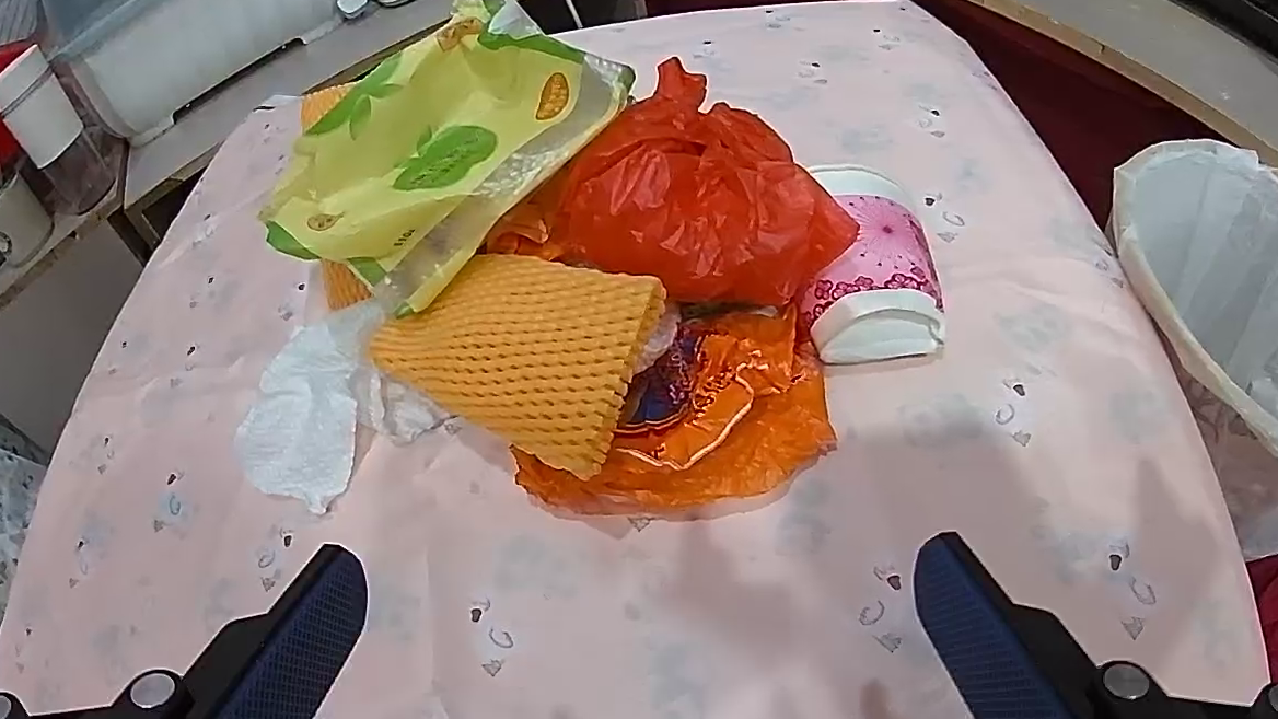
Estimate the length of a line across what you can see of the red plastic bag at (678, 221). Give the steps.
Real span ≈ 9.3 cm
Opposite edges: (594, 140), (764, 304)
Span in the image = √((764 - 594)² + (304 - 140)²) = 236 px
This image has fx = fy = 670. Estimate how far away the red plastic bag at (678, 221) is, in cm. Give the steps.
Depth = focal length · real span / span in the image = 670 · 9.3 / 236 = 26.4 cm
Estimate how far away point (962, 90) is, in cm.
40.5
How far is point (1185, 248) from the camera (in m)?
0.38
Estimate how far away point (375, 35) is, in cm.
70.2
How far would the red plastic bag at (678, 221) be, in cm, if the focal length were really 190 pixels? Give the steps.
Depth = focal length · real span / span in the image = 190 · 9.3 / 236 = 7.5 cm
